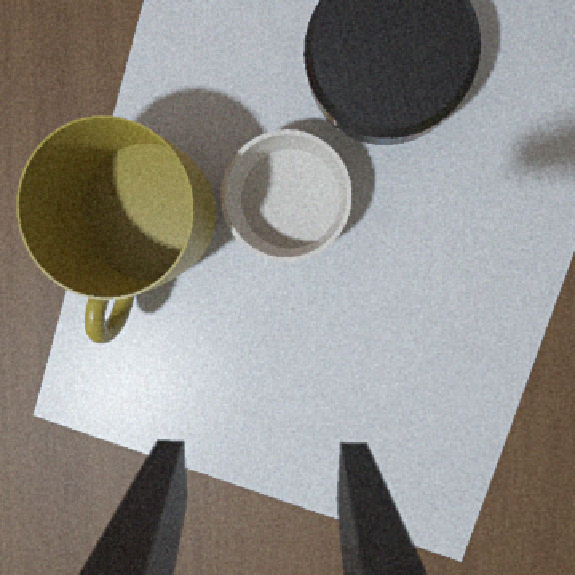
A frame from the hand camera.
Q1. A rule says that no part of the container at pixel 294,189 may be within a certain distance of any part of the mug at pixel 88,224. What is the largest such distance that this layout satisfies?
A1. 0.6 cm.

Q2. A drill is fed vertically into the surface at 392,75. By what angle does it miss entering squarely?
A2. 0 degrees.

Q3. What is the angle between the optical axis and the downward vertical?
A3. 7 degrees.

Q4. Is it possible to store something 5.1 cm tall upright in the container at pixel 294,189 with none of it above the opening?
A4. Nope.

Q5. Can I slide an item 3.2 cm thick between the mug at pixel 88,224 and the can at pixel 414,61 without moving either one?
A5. Yep.

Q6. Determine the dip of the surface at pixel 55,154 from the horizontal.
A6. 89 degrees.

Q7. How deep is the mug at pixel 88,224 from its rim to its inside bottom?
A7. 6.3 cm.

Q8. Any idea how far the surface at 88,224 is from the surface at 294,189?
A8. 11.9 cm.

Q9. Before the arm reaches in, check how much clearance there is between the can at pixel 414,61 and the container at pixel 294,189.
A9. 1.1 cm.

